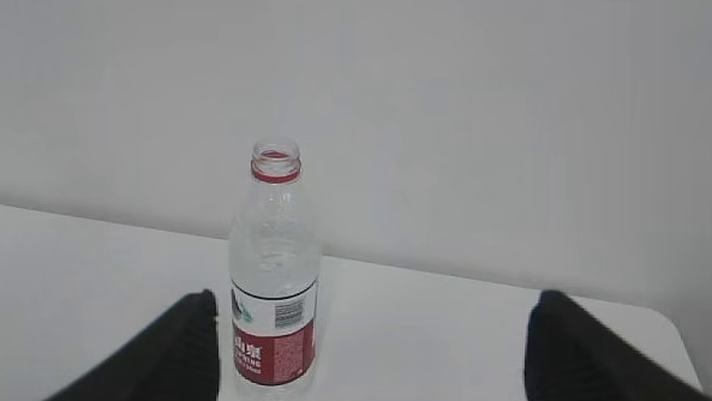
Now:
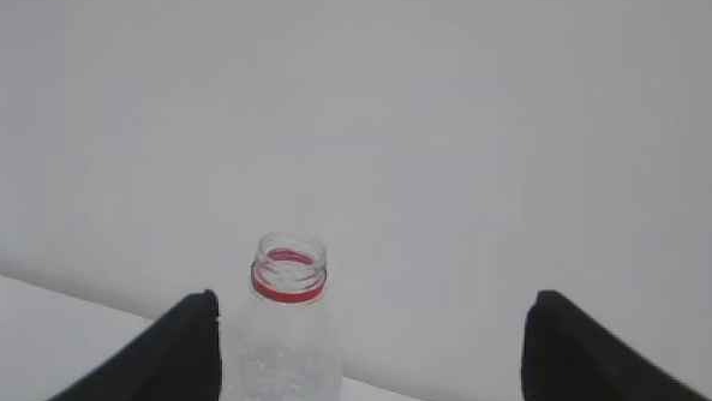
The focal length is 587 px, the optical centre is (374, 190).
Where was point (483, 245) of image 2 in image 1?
[423, 141]
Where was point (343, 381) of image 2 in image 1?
[328, 258]
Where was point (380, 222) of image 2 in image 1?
[342, 133]
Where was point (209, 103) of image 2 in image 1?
[195, 52]
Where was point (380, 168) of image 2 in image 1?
[337, 90]
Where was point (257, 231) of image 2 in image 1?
[247, 150]
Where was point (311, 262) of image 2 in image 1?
[289, 156]
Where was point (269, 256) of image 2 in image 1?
[262, 155]
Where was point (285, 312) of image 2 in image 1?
[276, 190]
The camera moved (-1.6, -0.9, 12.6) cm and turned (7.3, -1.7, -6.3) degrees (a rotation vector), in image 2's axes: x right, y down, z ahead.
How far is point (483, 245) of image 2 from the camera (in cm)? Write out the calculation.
Same point in image 1: (423, 141)
Lens distortion: small
Corrected for the turn = (423, 141) rotated by (-7.3, 1.7, 6.3) degrees = (441, 222)
Shift in x = 441 - 483 = -42 px
Pixels from centre = 441 - 374 = 67 px
Depth = (focal length * move right - pixels from centre * move ahead) / shift = (587 * (-1.6) - 67 * 12.6) / (-42) = (-939.2 - 844.2) / (-42) = -1783.4 / (-42) = 42.5 cm
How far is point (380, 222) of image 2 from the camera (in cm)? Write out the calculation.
Same point in image 1: (342, 133)
Lens distortion: small
Corrected for the turn = (342, 133) rotated by (-7.3, 1.7, 6.3) degrees = (362, 206)
Shift in x = 362 - 380 = -18 px
Pixels from centre = 362 - 374 = -12 px
Depth = (focal length * move right - pixels from centre * move ahead) / shift = (587 * (-1.6) - (-12) * 12.6) / (-18) = (-939.2 - (-151.2)) / (-18) = -788 / (-18) = 43.8 cm
